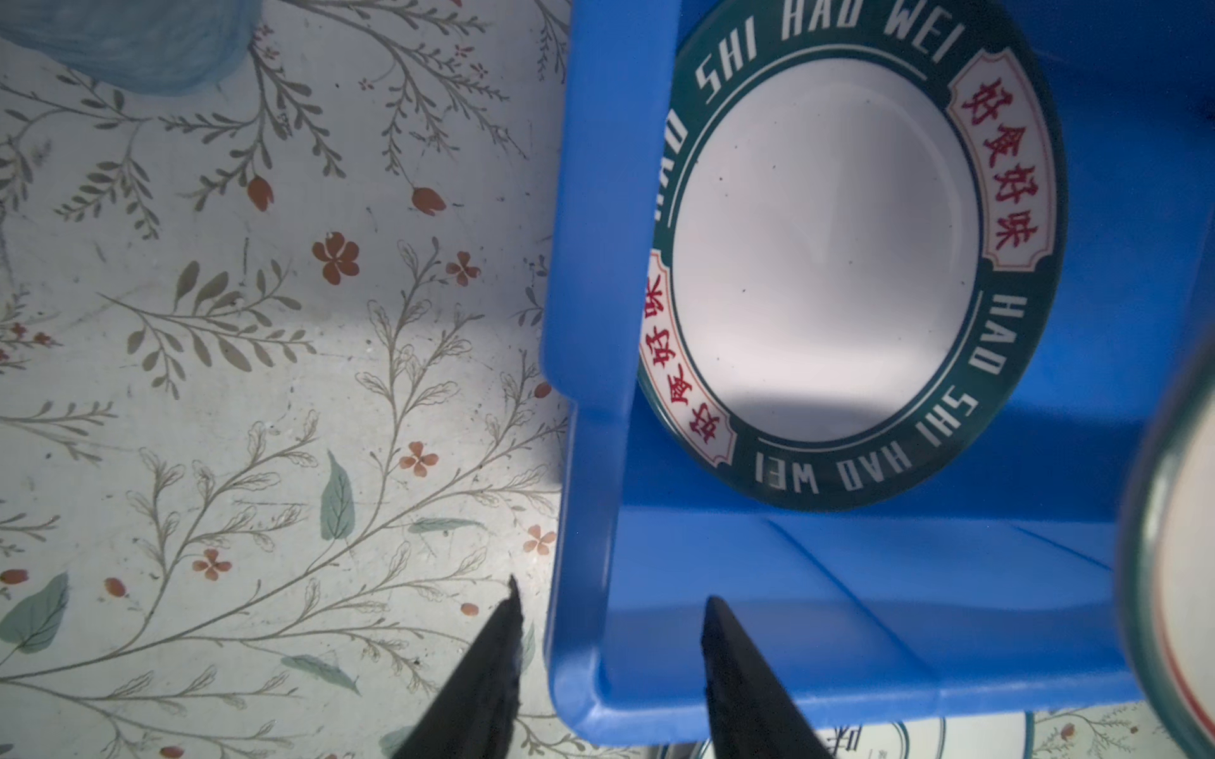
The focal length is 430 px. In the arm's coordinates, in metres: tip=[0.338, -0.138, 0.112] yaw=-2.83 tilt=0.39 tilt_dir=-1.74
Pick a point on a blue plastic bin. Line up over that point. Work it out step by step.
Blue plastic bin: at (934, 602)
Spot straight below the gripper: (602, 618)
Gap right in the image ≈ 0.128 m
Gap up in the image ≈ -0.032 m, ignoring height (the point only appears above the landing spot because of the viewpoint)
Image right, in the arm's axes = (cos(yaw), sin(yaw)) = (cos(-2.83), sin(-2.83)) = (-0.952, -0.307)
Image up, in the arm's axes = (-sin(yaw), cos(yaw)) = (0.307, -0.952)
Move = gap right × image right + gap up × image up = 0.128 × (-0.952, -0.307) + (-0.032) × (0.307, -0.952) = (-0.132, -0.009) m
Target = tip + move = (0.338, -0.138) + (-0.132, -0.009) = (0.206, -0.147) m
Length of the move = √((-0.132)² + (-0.009)²) = 0.132 m
Already lined up (within 0.02 m)? 0.132 ≥ 0.02, so no
